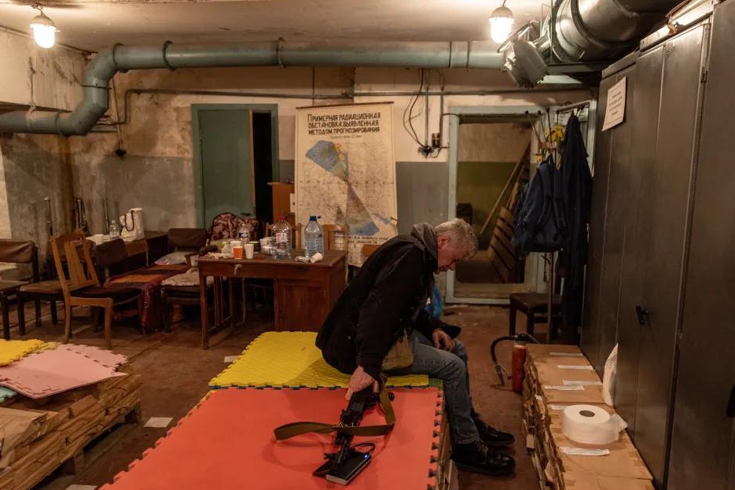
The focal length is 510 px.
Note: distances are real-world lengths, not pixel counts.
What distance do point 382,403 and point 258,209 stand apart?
194 inches

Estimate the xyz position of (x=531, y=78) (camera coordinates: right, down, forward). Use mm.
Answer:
(1130, -1145, 3528)

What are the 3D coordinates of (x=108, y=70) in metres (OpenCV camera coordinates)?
(-2.69, -1.81, 5.34)

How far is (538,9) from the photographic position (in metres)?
4.16

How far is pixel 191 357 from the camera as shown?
169 inches

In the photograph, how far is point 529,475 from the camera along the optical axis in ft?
8.83

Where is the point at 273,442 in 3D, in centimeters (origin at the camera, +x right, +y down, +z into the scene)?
(-37, 78, 202)

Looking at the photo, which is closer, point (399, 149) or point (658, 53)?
point (658, 53)

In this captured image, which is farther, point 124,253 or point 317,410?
point 124,253

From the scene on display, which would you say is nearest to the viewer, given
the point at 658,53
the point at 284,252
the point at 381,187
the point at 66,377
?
the point at 658,53

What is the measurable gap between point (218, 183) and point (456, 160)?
282 centimetres

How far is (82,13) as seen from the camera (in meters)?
4.47

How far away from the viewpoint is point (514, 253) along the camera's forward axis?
6.95 meters

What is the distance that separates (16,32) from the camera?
5.21m

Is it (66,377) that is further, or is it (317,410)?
(66,377)

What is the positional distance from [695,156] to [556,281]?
11.7 feet

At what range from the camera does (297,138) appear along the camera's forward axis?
5.64 metres

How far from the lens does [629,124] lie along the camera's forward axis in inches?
94.8

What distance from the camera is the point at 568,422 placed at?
2.21 meters

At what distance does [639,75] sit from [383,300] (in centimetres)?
151

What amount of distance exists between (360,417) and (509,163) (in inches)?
276

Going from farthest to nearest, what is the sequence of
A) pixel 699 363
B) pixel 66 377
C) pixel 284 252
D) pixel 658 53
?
pixel 284 252 → pixel 66 377 → pixel 658 53 → pixel 699 363

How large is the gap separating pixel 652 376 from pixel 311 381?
1.51 m
